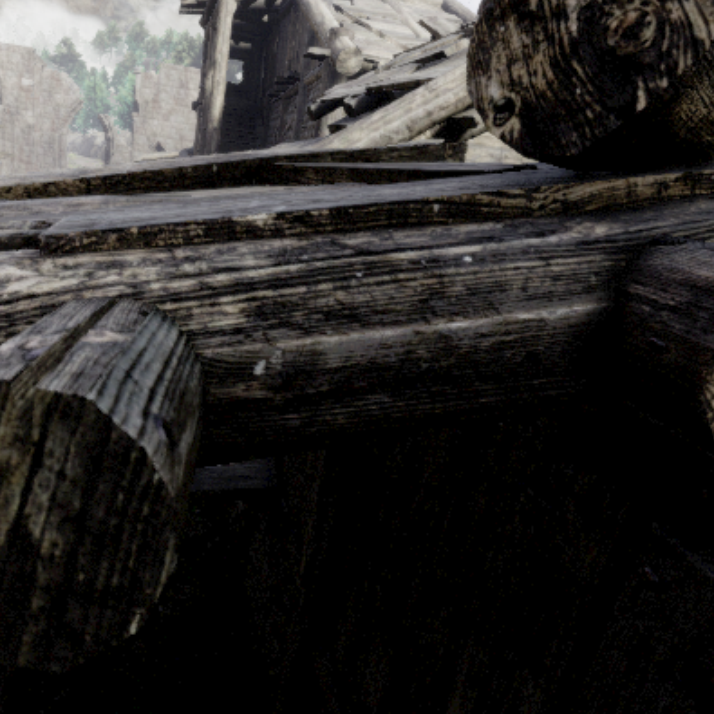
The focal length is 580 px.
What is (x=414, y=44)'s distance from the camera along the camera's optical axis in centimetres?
1411

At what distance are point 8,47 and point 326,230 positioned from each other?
49760mm

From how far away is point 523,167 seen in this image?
5.89 feet

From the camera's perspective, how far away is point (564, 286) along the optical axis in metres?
1.11

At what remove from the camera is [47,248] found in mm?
960

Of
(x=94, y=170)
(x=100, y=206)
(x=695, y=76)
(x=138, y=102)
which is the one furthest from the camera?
(x=138, y=102)

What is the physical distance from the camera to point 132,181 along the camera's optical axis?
234 cm

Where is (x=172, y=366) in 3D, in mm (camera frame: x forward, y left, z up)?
(762, 254, -12)

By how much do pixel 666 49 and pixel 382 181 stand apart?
3.34ft

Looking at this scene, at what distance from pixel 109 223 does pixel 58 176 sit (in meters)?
1.67

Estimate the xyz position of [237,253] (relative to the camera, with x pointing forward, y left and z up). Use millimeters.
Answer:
(1008, 216, 183)

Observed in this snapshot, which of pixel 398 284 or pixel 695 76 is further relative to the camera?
pixel 695 76

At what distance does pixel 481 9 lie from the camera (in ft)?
4.05

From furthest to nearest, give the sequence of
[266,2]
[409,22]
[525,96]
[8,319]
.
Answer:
[266,2]
[409,22]
[525,96]
[8,319]

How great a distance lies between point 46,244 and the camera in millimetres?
957

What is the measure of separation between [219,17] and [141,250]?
18.6 metres

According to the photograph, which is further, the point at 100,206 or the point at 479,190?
the point at 100,206

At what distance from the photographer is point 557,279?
1.11m

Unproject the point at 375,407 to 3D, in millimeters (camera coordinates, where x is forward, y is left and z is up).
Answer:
(1031, -25, -90)

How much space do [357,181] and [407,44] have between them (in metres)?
13.8

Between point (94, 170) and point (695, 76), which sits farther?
point (94, 170)

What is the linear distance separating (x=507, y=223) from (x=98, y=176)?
1.82 m

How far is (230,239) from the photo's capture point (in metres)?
1.05
